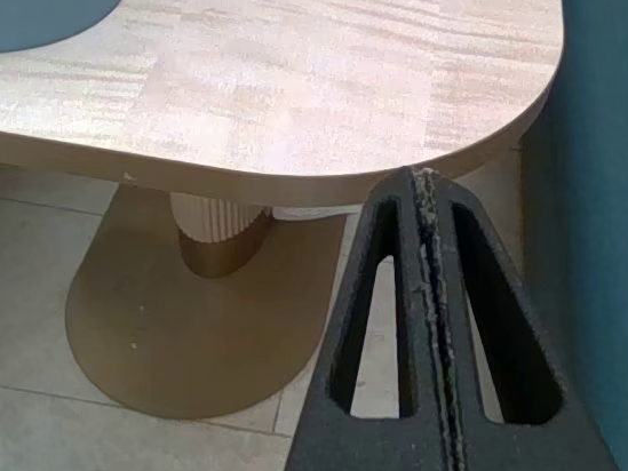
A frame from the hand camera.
range to the spot at pixel <77, 453> (cm)	94.3
the spot at pixel <594, 317> vs the spot at pixel <34, 12> farther	spot at pixel <594, 317>
depth at the spot at pixel <33, 240> (cm)	115.2
range the spot at pixel <144, 270> to the spot at pixel <594, 317> (cm)	67.8
